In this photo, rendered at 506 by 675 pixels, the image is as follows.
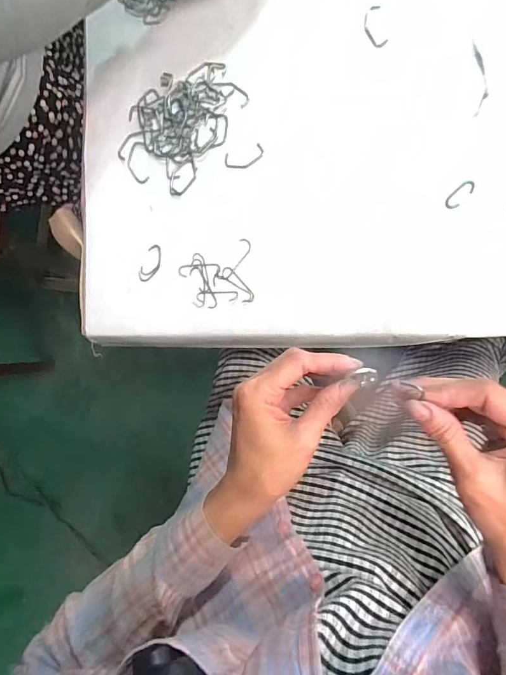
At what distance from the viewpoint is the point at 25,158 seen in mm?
532

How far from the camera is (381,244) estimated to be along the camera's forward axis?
0.373 meters

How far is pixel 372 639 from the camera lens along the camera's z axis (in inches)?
10.50

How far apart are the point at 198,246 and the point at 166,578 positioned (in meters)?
0.282

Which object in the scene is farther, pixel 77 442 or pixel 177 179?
pixel 77 442

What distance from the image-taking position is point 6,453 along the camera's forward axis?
129.2 centimetres

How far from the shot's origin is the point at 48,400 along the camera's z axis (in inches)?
50.09

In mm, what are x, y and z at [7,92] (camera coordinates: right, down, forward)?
(-293, -292, 491)

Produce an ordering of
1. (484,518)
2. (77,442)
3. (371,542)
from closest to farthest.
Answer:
(484,518) < (371,542) < (77,442)

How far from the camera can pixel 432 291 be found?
1.214 ft

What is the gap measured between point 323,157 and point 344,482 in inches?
12.28

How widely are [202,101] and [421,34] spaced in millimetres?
208

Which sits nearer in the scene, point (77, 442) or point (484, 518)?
point (484, 518)

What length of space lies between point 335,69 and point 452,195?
0.161 m

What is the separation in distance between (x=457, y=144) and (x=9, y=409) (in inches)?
53.99

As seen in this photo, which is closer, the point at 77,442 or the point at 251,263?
the point at 251,263

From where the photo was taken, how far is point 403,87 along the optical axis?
14.79 inches

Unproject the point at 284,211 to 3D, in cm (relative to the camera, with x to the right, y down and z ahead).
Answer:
(3.0, -11.9, 38.8)

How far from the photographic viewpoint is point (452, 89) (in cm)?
36.9

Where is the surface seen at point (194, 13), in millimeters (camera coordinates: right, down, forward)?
(-58, -319, 406)

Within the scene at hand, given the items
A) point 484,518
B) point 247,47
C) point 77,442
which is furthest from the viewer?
point 77,442

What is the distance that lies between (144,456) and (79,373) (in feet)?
1.026

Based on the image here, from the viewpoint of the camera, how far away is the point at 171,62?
0.407 metres
